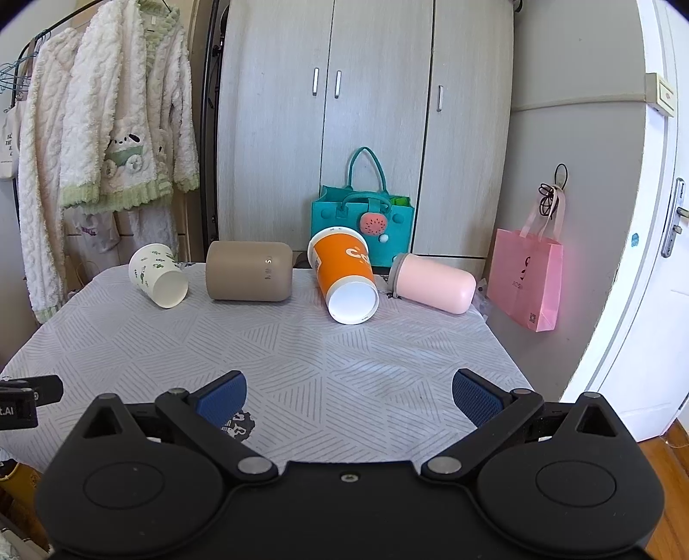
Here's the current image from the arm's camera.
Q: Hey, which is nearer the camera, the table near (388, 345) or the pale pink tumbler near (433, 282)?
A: The table
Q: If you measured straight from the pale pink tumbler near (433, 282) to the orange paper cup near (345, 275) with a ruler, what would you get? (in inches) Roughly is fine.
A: 5 inches
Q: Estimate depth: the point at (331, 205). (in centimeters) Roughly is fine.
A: 85 centimeters
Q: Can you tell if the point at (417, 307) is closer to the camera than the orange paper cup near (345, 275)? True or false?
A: False
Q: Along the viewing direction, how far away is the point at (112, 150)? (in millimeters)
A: 554 millimeters
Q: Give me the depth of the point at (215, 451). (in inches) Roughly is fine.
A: 2 inches
